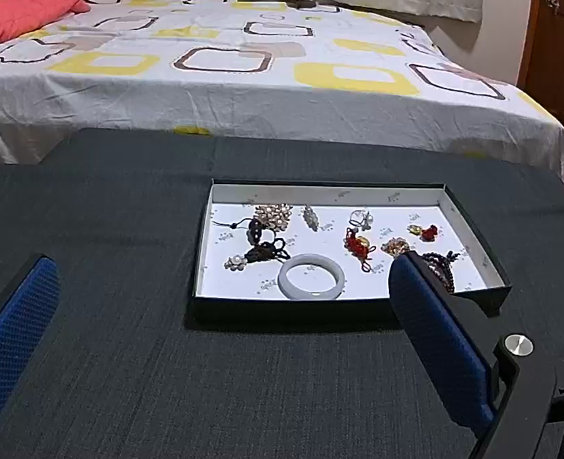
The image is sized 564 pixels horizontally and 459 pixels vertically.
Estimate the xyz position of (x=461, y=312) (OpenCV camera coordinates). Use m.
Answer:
(0.041, 0.020, 0.089)

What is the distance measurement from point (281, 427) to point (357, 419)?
0.203 feet

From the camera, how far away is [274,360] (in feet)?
1.193

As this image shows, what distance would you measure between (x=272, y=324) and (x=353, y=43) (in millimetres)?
1060

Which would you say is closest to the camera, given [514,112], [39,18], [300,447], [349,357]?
[300,447]

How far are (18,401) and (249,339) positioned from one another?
0.212m

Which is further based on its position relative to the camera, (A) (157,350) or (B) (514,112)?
(B) (514,112)

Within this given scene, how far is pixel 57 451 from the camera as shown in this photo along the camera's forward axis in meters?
0.256

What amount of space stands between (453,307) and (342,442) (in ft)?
0.854

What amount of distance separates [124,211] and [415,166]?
0.496m

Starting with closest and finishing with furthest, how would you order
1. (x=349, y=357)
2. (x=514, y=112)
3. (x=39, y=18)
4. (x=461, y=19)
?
1. (x=349, y=357)
2. (x=514, y=112)
3. (x=39, y=18)
4. (x=461, y=19)

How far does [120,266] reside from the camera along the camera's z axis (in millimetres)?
432

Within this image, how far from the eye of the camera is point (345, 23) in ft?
5.082

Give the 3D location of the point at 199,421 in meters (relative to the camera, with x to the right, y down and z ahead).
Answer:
(-0.059, 0.155, 0.305)

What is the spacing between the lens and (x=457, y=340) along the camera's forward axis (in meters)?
0.082

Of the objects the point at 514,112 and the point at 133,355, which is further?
the point at 514,112

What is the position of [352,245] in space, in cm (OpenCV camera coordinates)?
(8.3, 2.0, 49.2)

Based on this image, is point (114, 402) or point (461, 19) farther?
point (461, 19)

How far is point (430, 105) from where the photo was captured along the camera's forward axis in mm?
761

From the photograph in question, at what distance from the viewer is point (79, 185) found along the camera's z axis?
54.6 cm

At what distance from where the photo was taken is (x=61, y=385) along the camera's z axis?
0.304 metres

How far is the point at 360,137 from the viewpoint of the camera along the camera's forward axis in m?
0.783

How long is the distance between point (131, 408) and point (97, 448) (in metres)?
0.046
